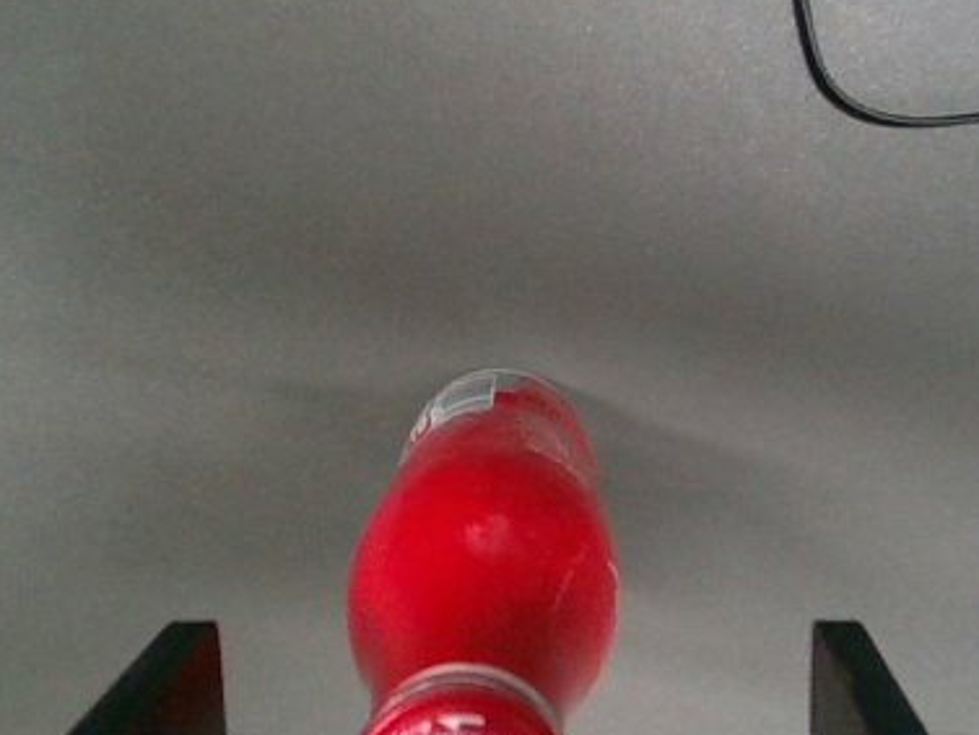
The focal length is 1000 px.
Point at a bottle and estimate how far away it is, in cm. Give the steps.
Position in the image: (484, 583)
Edge pixels: (353, 643), (607, 648)
Apparent size = sqrt((607 - 353)^2 + (648 - 643)^2) = 254 px
Real size: about 4.2 cm
Distance = focal length * real size / apparent size = 1000 * 4.2 / 254 = 16.5 cm
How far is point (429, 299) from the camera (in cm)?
28.9
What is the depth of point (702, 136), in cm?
28.9
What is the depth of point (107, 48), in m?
0.277
